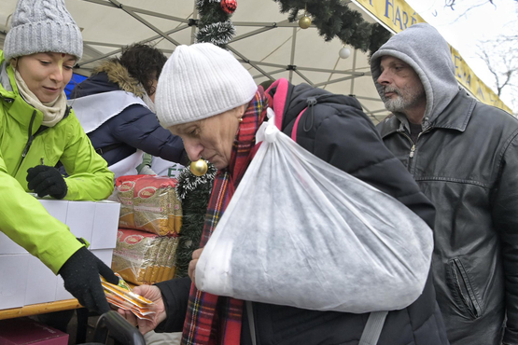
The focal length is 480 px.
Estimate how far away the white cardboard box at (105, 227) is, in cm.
226.4
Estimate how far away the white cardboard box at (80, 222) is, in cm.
214.3
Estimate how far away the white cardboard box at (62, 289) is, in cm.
213.3
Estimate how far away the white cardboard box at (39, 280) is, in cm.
202.7
